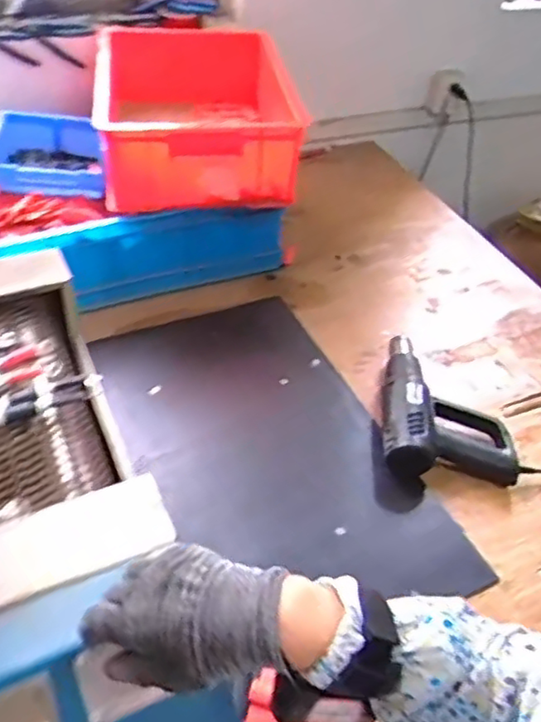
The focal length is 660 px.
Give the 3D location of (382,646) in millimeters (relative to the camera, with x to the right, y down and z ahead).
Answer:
(66, 168, 394)

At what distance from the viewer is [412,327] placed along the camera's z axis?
3.928 feet

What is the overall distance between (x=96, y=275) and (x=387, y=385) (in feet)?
1.583

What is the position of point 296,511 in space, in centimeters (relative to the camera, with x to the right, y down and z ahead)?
(3.7, 21.7, 96.1)

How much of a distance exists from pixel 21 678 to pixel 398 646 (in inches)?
10.30

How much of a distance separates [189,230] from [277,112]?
346 mm

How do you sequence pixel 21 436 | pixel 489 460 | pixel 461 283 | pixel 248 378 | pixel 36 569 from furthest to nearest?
pixel 461 283 > pixel 248 378 > pixel 489 460 > pixel 21 436 > pixel 36 569

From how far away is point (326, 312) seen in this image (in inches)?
46.29

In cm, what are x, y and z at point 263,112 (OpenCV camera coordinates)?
(-1.3, -49.1, 128.6)

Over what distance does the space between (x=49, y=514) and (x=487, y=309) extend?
922mm

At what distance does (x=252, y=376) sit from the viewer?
1.031 metres

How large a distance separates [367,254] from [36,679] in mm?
976

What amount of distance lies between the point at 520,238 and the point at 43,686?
2.389m

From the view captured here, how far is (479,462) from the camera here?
0.921 meters

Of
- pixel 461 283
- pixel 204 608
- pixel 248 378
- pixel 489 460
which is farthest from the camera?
pixel 461 283

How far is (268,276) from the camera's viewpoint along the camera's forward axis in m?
1.190

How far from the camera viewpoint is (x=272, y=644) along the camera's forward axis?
1.284 feet

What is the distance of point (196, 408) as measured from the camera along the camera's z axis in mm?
987

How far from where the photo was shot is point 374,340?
110.7 centimetres

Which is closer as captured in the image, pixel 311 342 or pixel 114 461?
pixel 114 461

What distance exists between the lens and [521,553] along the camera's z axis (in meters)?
0.846

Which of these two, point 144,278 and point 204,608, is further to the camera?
point 144,278

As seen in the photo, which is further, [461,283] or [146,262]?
[461,283]
